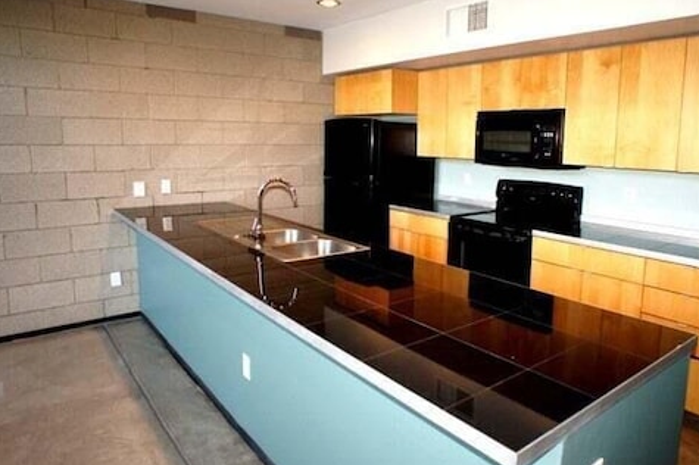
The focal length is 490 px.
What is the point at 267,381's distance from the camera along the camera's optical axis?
217 centimetres

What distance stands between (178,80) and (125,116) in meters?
0.51

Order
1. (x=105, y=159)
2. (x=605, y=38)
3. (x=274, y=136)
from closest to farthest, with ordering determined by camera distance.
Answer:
(x=605, y=38) → (x=105, y=159) → (x=274, y=136)

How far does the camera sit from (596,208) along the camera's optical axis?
343cm

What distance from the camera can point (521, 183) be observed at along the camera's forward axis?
3879 mm

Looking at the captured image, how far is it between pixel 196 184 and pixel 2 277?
1.46 m

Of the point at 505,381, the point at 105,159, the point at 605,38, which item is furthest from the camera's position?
the point at 105,159

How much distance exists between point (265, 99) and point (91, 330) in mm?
2338

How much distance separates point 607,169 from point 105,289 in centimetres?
391

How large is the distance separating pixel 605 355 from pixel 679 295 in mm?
1548

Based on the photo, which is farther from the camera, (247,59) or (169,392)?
(247,59)

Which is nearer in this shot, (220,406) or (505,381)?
(505,381)

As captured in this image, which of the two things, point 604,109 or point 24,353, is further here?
point 24,353

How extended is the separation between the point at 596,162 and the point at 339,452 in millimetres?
2368

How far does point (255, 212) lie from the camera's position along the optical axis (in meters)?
3.89

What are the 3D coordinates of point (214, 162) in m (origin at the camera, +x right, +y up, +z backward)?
(-1.15, 0.61, -4.30)

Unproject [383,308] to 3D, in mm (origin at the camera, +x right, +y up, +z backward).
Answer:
(122, -263, -1729)

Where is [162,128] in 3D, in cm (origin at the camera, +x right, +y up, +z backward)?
(-149, 84, -404)

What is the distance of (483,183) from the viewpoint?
4288 millimetres

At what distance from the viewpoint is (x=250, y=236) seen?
3.14 m

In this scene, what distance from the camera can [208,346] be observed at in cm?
281

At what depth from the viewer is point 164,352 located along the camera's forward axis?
357cm

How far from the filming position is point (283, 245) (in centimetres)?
310
